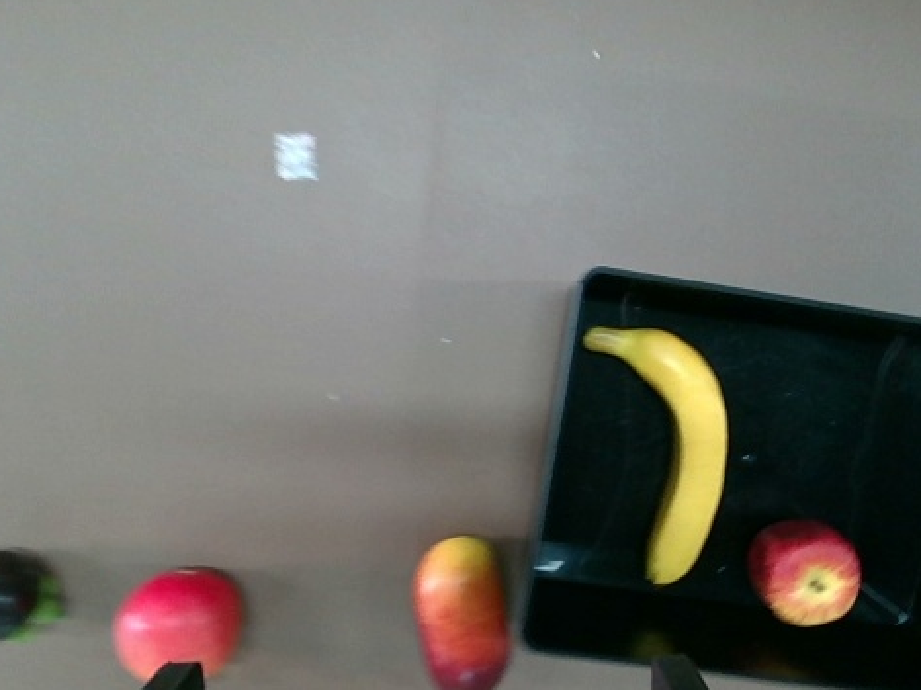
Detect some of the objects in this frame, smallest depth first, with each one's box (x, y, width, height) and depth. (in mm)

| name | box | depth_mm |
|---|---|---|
| yellow banana | [583, 326, 144, 260] | 501 |
| red apple | [747, 520, 115, 107] | 505 |
| red apple | [113, 567, 131, 113] | 509 |

